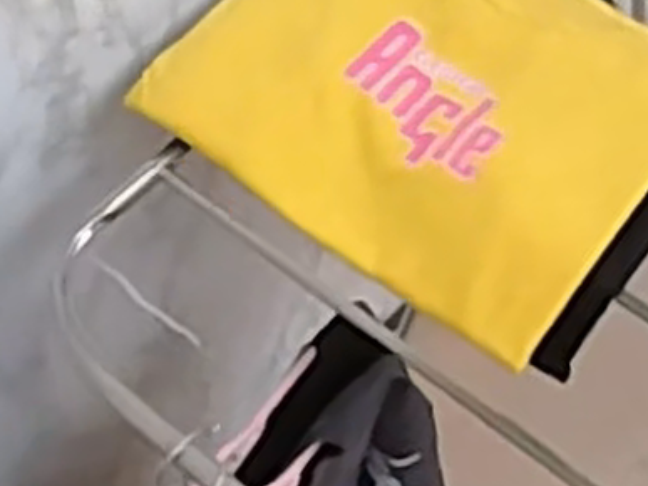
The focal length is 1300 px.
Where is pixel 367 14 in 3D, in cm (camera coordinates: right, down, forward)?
(2.8, -14.5, 81.9)

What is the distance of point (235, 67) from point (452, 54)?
137 millimetres

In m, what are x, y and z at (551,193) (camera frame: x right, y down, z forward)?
(0.131, -0.029, 0.761)

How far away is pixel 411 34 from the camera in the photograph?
31.73 inches

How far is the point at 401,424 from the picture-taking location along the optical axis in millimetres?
984

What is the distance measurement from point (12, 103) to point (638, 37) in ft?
1.29

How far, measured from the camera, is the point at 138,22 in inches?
33.51

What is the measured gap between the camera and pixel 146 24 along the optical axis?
86.0cm

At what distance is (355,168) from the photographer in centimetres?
78.0

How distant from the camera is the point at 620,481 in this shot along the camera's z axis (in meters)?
1.67

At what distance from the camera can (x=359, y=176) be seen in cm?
77.8

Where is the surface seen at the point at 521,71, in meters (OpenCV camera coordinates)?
(0.122, -0.106, 0.805)

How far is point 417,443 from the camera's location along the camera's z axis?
1.02m

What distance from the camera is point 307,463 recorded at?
0.82 metres
